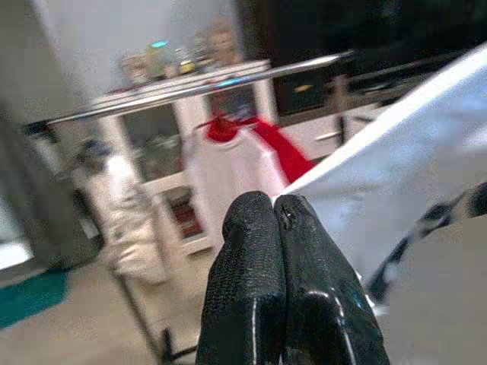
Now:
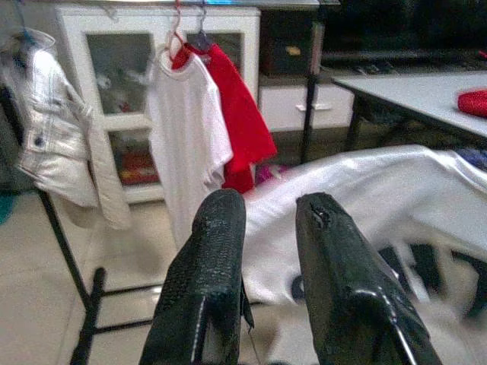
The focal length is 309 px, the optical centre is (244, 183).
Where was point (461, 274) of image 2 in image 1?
out of view
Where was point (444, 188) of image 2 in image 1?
out of view
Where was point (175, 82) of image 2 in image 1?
[219, 152]
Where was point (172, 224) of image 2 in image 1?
hidden
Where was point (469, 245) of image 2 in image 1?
out of view
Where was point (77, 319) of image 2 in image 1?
out of view
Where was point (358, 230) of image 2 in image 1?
on the gripper
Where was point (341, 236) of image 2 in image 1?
on the gripper
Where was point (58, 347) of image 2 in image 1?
out of view
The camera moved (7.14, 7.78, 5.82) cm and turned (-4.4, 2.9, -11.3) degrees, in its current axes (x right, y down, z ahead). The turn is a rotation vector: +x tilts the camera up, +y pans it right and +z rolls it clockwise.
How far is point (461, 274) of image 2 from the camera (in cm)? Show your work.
Match in image 1: out of view, so can't triangulate
Depth by eye ~ 30.1 cm
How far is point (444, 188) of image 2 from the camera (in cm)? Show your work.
Match in image 1: out of view, so can't triangulate
Depth by eye ~ 26.7 cm
